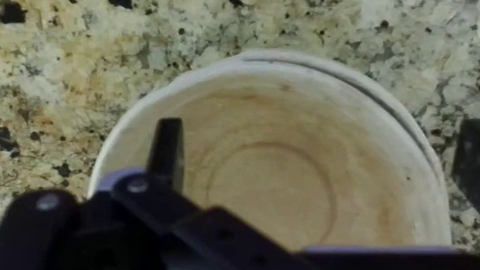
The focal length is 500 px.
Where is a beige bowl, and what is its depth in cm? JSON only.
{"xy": [305, 159], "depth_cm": 33.5}
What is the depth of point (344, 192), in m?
0.333
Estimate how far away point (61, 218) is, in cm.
10.2
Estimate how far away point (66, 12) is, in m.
0.349
